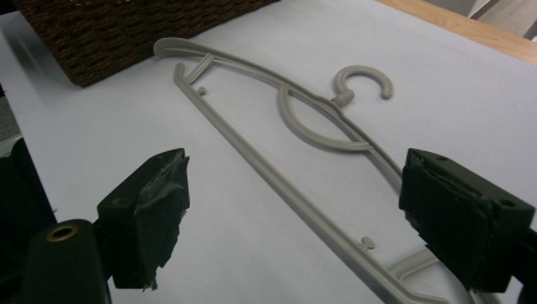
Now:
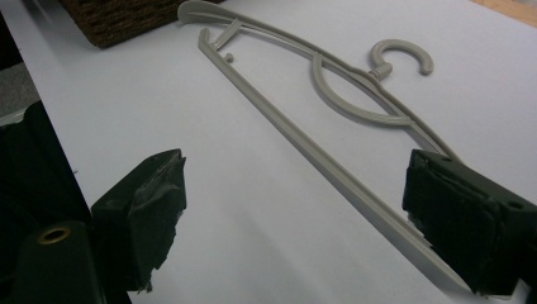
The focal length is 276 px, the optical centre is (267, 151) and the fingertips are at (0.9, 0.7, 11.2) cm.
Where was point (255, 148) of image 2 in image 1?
[223, 179]
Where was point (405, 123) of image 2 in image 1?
[365, 148]
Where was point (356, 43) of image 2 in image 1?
[321, 71]
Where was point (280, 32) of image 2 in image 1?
[249, 63]
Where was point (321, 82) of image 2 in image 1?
[286, 112]
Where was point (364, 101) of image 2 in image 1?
[327, 128]
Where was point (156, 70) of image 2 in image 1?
[133, 105]
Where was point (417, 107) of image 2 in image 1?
[378, 131]
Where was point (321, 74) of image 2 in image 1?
[287, 103]
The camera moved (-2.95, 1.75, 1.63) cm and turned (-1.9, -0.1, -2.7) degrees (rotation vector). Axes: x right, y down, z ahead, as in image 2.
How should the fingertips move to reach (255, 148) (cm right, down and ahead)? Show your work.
Match in image 1: (223, 179)
Lens distortion: small
With the camera's turn undone = (223, 179) rotated by (1.9, 0.1, 2.7) degrees = (223, 168)
Parallax in x = 223 - 255 = -32 px
Pixels from centre = 223 - 267 = -44 px
Depth = (focal length * move right - pixels from centre * move ahead) / parallax = (276 * (-2.95) - (-44) * 1.63) / (-32) = (-814.2 - (-71.72)) / (-32) = -742.48 / (-32) = 23.2 cm
Right of the camera = (x - centre x) * depth / focal length = (255 - 267) * 23.2 / 276 = -1.0 cm
Down from the camera = (y - centre y) * depth / focal length = (148 - 151) * 23.2 / 276 = -0.3 cm
Offset = (right, down, depth) - fingertips = (-1.0, -0.3, 23.2) - (0.9, 0.7, 11.2) = (-1.9, -1.0, 12.0) cm
Would closing now pinch that exact spot? no
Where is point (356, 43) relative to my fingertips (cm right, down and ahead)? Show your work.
Match in image 1: (321, 71)
Lens distortion: small
With the camera's turn undone = (321, 71) rotated by (1.9, 0.1, 2.7) degrees = (326, 64)
Parallax in x = 326 - 356 = -30 px
Pixels from centre = 326 - 267 = 59 px
Depth = (focal length * move right - pixels from centre * move ahead) / parallax = (276 * (-2.95) - 59 * 1.63) / (-30) = (-814.2 - 96.17) / (-30) = -910.37 / (-30) = 30.3 cm
Right of the camera = (x - centre x) * depth / focal length = (356 - 267) * 30.3 / 276 = 9.8 cm
Down from the camera = (y - centre y) * depth / focal length = (43 - 151) * 30.3 / 276 = -11.9 cm
Offset = (right, down, depth) - fingertips = (9.8, -11.9, 30.3) - (0.9, 0.7, 11.2) = (8.9, -12.6, 19.1) cm
Would closing now pinch that exact spot? no
